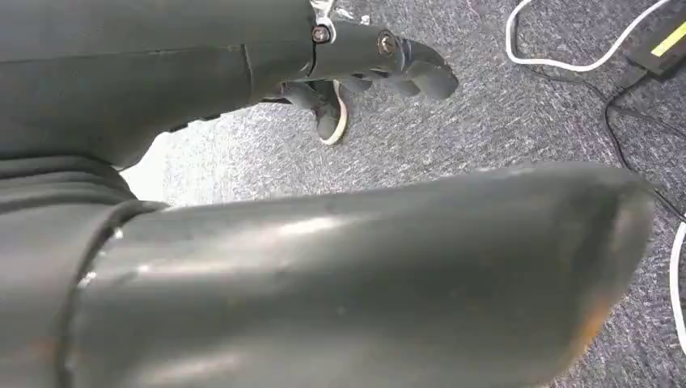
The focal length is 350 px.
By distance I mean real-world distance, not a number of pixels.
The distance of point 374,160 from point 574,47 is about 13.0 in.
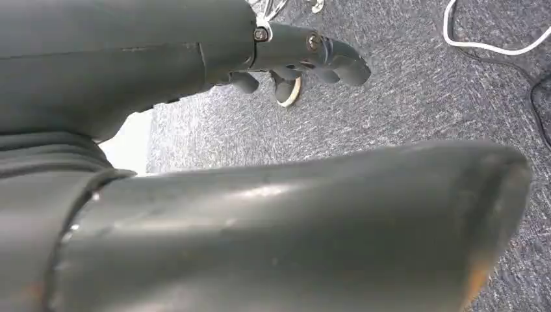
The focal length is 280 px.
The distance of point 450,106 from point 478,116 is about 1.7 in.
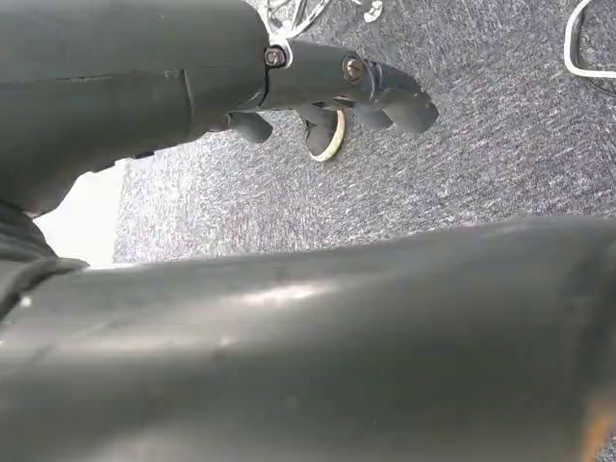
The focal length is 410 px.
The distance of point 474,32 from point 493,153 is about 7.7 in.
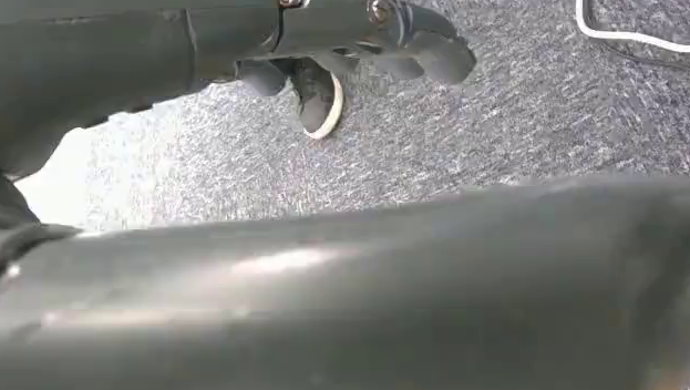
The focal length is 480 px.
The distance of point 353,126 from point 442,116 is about 5.1 in.
